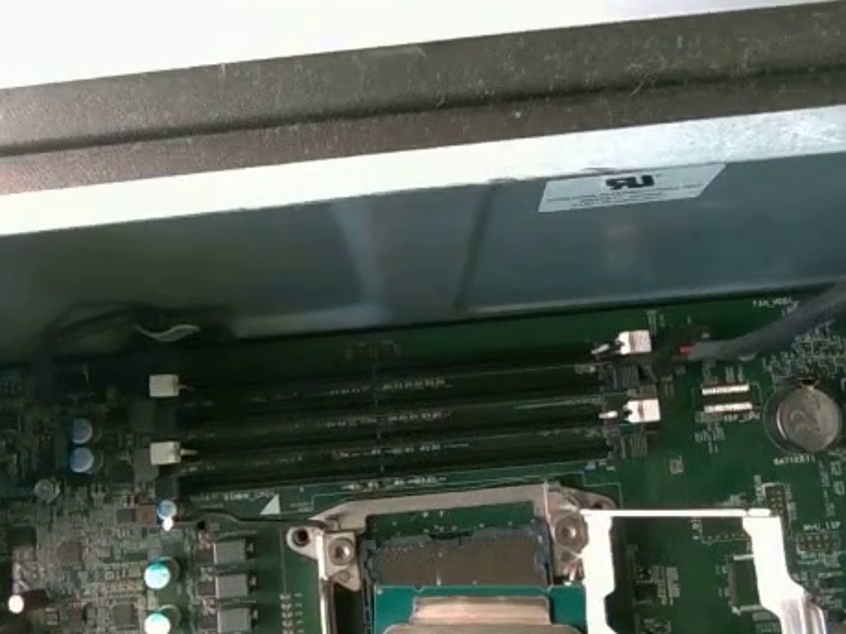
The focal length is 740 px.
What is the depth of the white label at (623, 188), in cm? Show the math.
Actual span ≈ 3.0 cm
Edges: (541, 197), (713, 179)
Span in pixels = sqrt((713 - 541)^2 + (197 - 179)^2) = 173 px
Depth = focal length * actual span / span in pixels = 740 * 3.0 / 173 = 12.8 cm
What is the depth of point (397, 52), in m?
0.089
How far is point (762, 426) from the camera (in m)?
0.229
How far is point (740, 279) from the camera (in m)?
0.216
